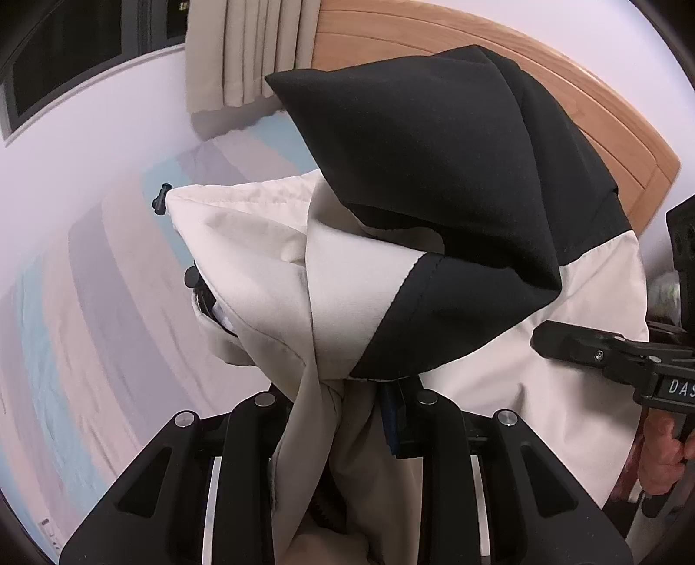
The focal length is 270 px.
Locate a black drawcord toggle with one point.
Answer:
(160, 199)

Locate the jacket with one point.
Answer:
(434, 183)

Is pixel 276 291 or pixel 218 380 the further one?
pixel 218 380

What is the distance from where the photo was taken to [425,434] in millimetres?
67

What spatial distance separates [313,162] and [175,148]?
21.28 inches

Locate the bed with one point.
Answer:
(108, 304)

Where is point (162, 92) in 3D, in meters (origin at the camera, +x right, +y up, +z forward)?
(-0.633, 0.645, 0.550)

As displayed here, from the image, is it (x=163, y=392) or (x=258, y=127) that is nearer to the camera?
(x=163, y=392)

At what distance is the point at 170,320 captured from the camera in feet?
1.362

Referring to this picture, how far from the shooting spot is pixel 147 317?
1.331 ft

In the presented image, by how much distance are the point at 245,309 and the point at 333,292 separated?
35 mm

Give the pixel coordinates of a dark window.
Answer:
(65, 57)

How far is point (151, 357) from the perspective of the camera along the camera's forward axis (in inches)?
14.34

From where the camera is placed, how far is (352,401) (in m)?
0.095

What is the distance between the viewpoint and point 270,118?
36.31 inches

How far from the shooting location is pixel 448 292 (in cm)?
6.8

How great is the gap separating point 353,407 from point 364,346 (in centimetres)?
3.5

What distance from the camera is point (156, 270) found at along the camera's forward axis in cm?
47.0

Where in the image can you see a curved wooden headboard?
[608,130]

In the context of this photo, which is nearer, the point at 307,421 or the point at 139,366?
the point at 307,421

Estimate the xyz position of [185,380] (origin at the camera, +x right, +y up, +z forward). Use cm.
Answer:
(-26.9, -15.8, 35.6)

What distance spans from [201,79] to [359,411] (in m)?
0.972
